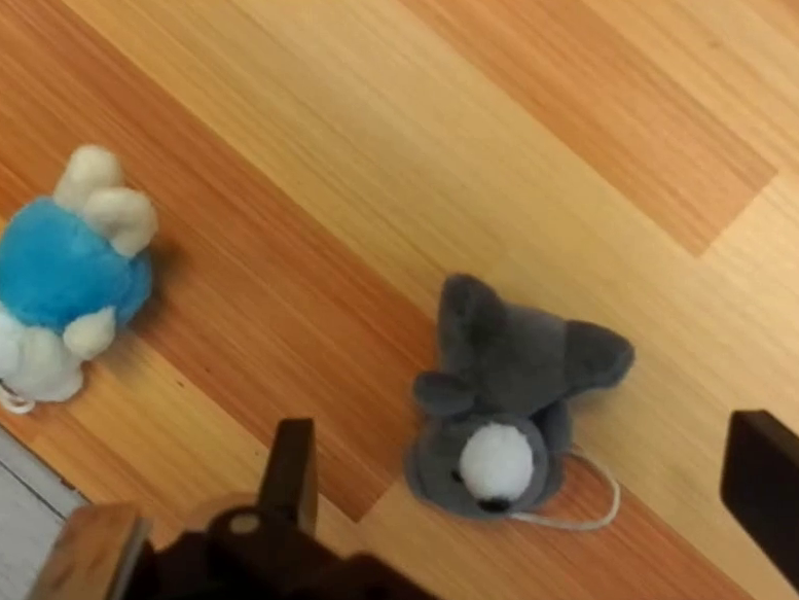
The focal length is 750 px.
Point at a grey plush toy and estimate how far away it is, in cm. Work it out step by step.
Pixel: (525, 358)
Edge pixels: (464, 516), (543, 311)
Size in the image = sqrt((543 - 464)^2 + (516 - 311)^2) = 220 px
Physical size: about 5.8 cm
Depth = focal length * physical size / size in the image = 750 * 5.8 / 220 = 19.8 cm
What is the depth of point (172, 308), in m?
0.23
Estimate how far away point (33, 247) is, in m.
0.19
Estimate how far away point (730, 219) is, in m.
0.21
